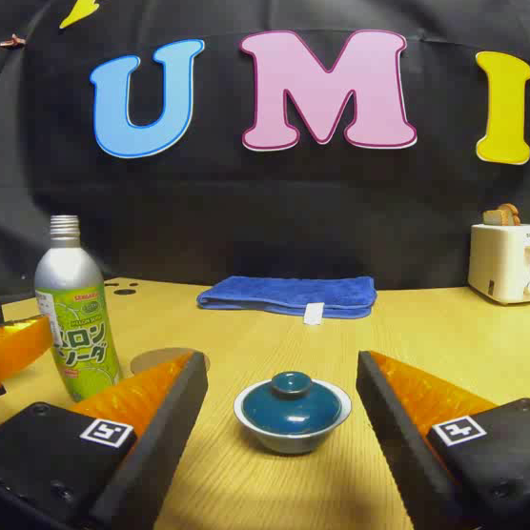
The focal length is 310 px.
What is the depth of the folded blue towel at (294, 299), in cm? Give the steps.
Physical span ≈ 35.9 cm
Endpoints: (197, 299), (375, 300)
Span in the image = sqrt((375 - 197)^2 + (300 - 299)^2) = 178 px
Distance from the camera = focal length * physical span / span in the image = 310 * 35.9 / 178 = 62.5 cm
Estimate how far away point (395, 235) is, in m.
0.666
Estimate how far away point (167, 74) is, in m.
0.607
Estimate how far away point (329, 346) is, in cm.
39.9
